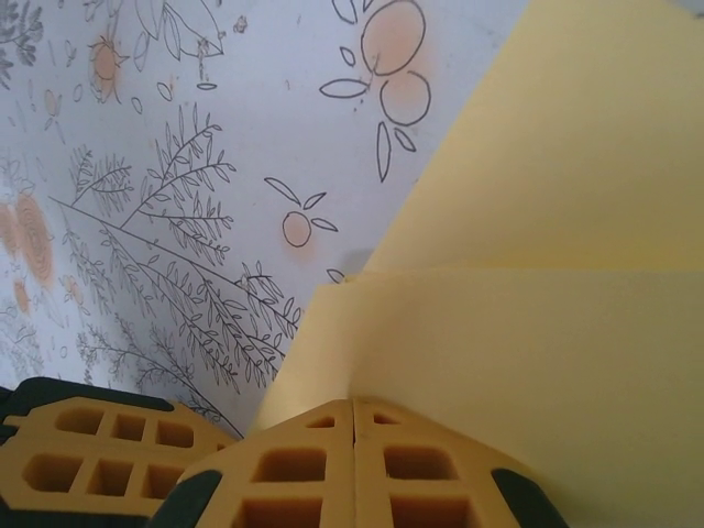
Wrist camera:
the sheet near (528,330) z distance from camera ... 6.5 cm
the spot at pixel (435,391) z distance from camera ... 7.8 cm
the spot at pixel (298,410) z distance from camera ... 10.4 cm
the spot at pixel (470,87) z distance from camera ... 6.6 cm
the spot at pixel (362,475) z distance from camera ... 6.2 cm
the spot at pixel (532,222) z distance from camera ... 6.2 cm
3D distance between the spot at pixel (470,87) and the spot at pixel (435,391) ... 5.1 cm
